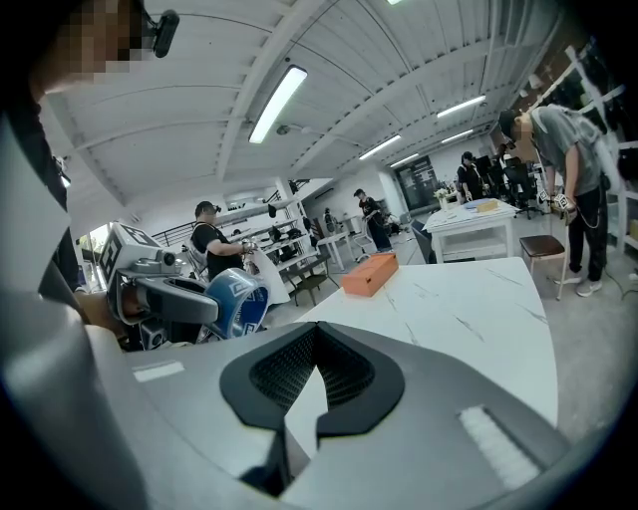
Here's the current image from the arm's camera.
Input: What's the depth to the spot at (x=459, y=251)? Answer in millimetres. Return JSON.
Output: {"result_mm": 848}
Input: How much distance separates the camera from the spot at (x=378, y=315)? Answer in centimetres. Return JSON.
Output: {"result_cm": 41.5}
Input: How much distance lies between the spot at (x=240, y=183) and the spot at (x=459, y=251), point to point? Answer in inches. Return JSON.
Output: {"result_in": 147.4}
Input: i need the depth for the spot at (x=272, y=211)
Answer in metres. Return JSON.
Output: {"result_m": 2.687}
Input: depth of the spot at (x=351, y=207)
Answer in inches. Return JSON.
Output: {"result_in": 195.3}
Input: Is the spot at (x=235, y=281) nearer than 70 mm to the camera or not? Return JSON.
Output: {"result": false}
